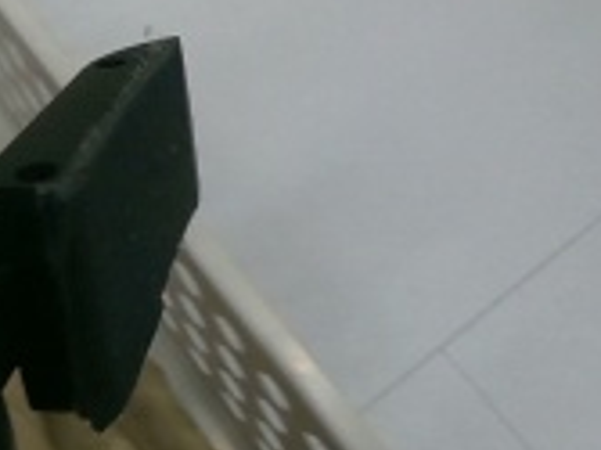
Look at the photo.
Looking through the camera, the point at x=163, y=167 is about 10 centimeters away.
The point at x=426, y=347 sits 23 centimeters from the camera.
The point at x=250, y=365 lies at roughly 16 centimeters from the camera.
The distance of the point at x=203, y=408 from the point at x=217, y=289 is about 8 centimeters.
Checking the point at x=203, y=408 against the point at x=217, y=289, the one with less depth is the point at x=217, y=289.
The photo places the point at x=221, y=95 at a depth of 28 centimeters.
